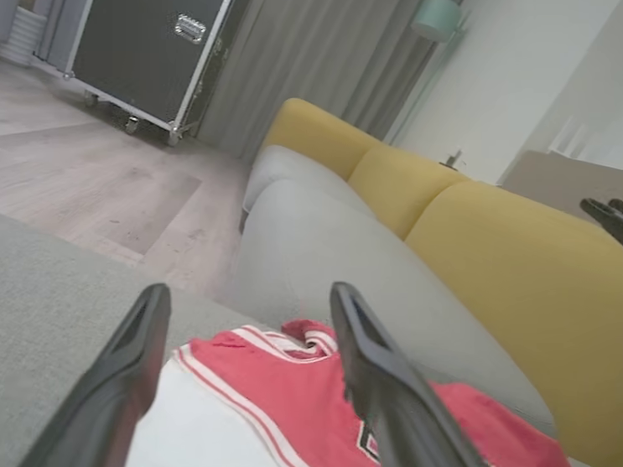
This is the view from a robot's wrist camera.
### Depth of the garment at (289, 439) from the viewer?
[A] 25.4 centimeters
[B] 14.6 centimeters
A

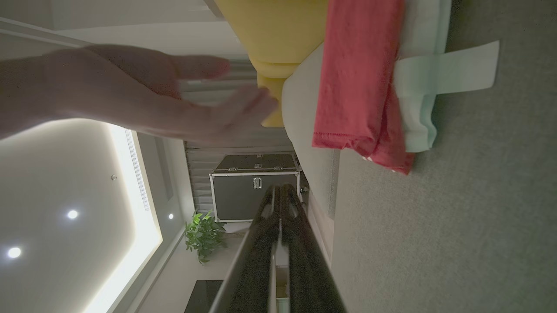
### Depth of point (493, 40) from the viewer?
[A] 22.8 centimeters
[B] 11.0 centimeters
B

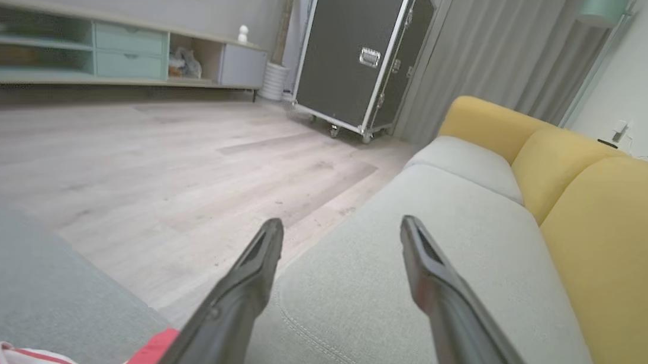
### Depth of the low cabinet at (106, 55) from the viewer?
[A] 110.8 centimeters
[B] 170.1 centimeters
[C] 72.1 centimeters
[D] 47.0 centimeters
B

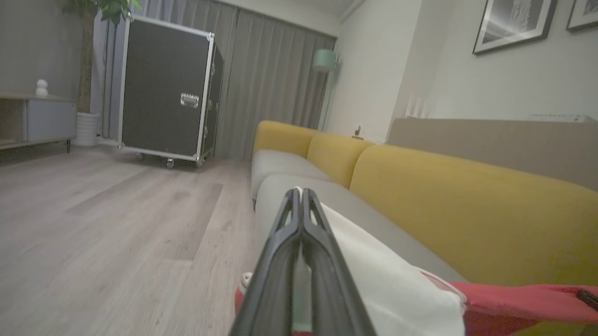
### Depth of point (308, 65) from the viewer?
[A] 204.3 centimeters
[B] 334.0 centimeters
B

